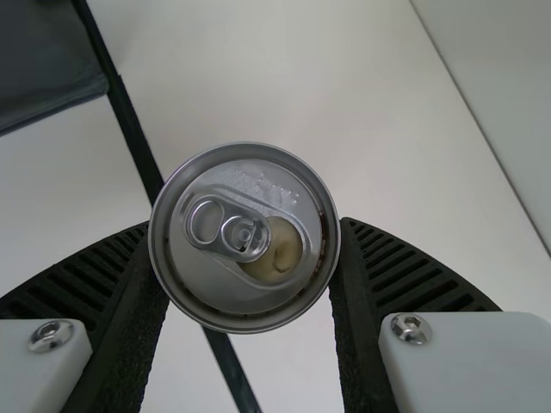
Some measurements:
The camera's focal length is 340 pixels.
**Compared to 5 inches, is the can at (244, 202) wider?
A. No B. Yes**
A

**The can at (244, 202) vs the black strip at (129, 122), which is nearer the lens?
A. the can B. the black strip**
A

